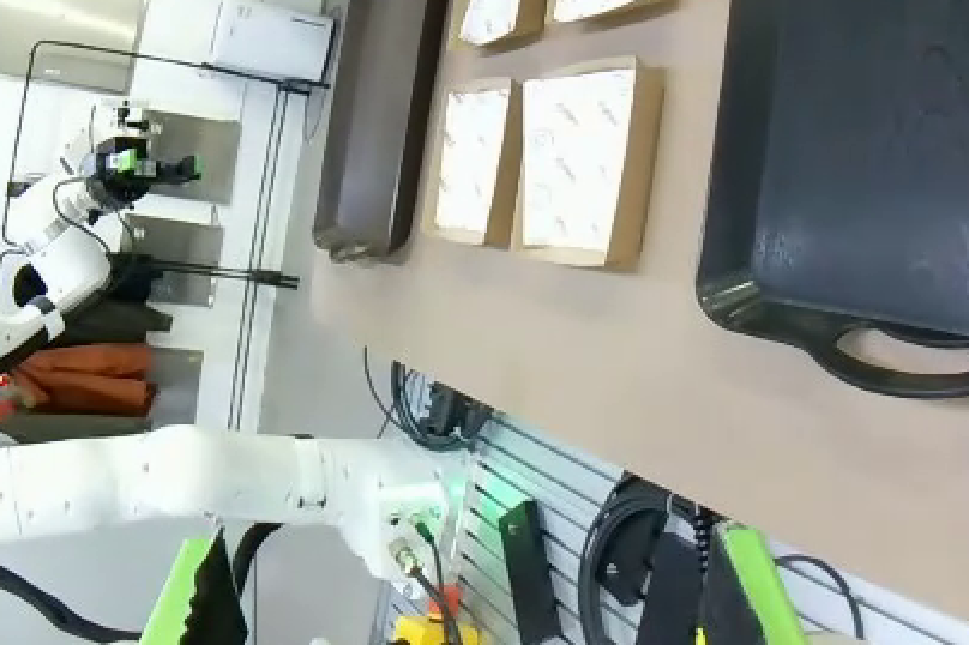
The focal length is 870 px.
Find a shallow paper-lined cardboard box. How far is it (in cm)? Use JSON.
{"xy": [632, 145], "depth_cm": 57.6}
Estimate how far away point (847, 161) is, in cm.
42.5
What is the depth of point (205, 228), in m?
4.214
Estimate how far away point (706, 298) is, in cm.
48.3
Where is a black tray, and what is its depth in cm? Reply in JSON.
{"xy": [396, 8], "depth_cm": 105.3}
